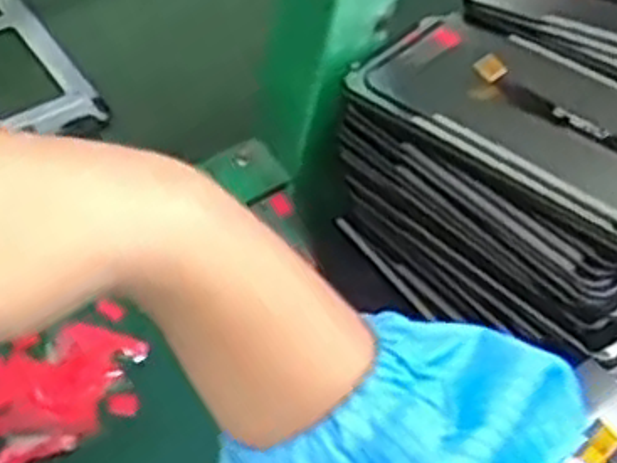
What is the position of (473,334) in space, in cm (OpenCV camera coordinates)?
(5.1, 3.2, 33.3)

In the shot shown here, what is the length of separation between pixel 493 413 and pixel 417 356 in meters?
0.031

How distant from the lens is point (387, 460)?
0.299 metres

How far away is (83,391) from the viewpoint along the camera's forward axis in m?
0.455

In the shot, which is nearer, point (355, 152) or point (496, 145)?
point (496, 145)

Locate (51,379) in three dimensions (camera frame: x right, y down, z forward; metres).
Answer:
(-0.117, 0.067, 0.457)

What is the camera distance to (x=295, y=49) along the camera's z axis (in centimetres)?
50.7

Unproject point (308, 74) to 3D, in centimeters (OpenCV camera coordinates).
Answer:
(0.0, -7.7, 50.5)

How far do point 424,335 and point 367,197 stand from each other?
199 millimetres

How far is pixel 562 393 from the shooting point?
32.3 cm

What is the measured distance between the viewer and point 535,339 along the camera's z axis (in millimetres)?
492

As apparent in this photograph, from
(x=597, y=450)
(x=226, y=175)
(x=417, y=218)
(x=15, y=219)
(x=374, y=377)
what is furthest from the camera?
(x=226, y=175)

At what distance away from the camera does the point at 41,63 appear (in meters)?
0.606

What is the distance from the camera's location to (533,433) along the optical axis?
32.4cm

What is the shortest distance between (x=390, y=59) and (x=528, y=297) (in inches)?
5.27

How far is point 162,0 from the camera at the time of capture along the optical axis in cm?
80.5

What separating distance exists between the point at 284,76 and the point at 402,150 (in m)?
0.076

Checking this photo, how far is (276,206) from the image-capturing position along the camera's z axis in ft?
1.799

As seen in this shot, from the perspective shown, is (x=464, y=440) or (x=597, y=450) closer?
(x=464, y=440)

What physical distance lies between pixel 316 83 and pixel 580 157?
0.421 feet

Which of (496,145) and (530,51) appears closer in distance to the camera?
(496,145)

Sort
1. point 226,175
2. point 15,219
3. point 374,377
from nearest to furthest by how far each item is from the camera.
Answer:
1. point 15,219
2. point 374,377
3. point 226,175

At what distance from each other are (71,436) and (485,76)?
0.248 metres
